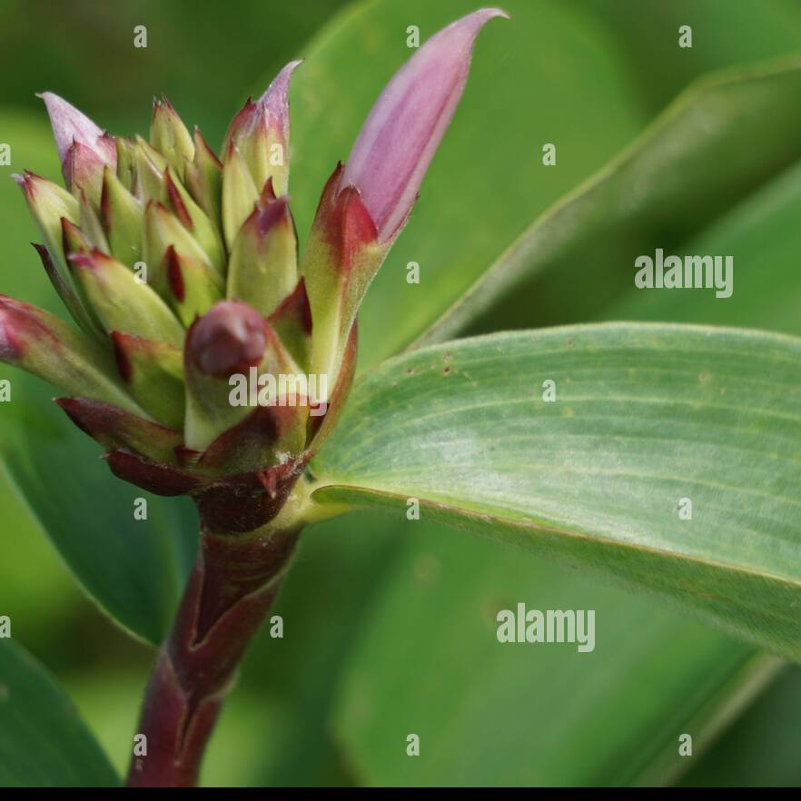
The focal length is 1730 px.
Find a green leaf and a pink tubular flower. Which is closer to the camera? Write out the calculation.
Green leaf: at (28, 428), depth ≈ 28.8 cm
Pink tubular flower: at (411, 124), depth ≈ 22.4 cm
Depths: 22.4 < 28.8
Closer to the camera: pink tubular flower
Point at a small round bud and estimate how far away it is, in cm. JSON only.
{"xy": [227, 339], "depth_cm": 20.6}
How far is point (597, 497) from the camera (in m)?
0.23
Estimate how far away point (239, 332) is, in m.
0.21
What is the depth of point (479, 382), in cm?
24.0
